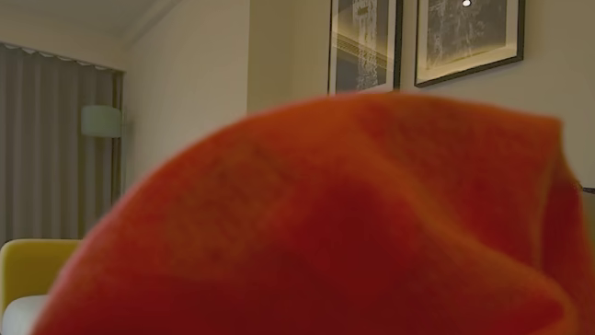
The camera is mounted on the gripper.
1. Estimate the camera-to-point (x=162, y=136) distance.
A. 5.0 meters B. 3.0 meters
B.
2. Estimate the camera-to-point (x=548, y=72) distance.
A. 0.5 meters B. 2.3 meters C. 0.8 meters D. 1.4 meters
D.
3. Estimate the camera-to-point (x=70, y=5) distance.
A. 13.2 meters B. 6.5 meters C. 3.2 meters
C.
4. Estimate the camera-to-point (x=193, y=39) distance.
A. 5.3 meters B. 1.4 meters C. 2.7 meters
C.
